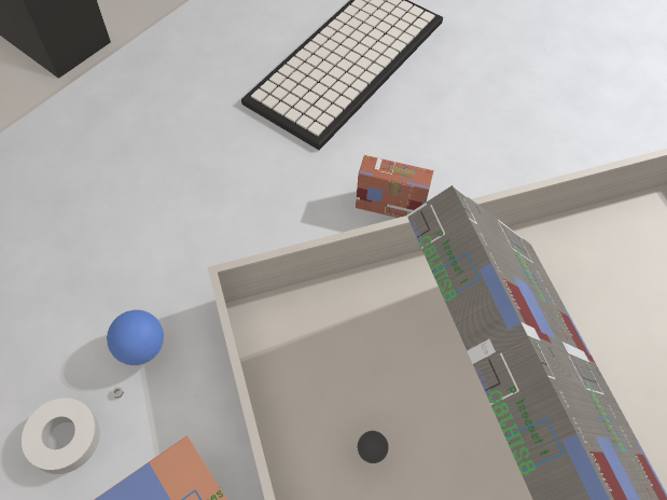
Measure pixel <578, 301> to the ball at <135, 337>, straight line.
[a] 48 cm [b] 14 cm [c] 26 cm
Answer: a
how far away is pixel <569, 56> from the camera in this shot
[a] 207 cm [b] 446 cm [c] 96 cm
Answer: c
I'd like to know which is nearer the camera: pixel <616, 150> or pixel <342, 492>.
[a] pixel <616, 150> [b] pixel <342, 492>
Answer: b
How far back from the lens is the ball at <135, 337>?
[a] 145 cm [b] 31 cm [c] 67 cm
Answer: c
Estimate the depth separation of pixel <294, 13> relative to pixel <358, 441>.
[a] 71 cm [b] 33 cm
Answer: b
In this picture, how far from the camera is pixel <290, 278>?
[a] 49 cm [b] 173 cm [c] 75 cm [d] 114 cm
Answer: c
Can you tell how far pixel <578, 301> is from the camera?
[a] 76 cm [b] 140 cm
Answer: a
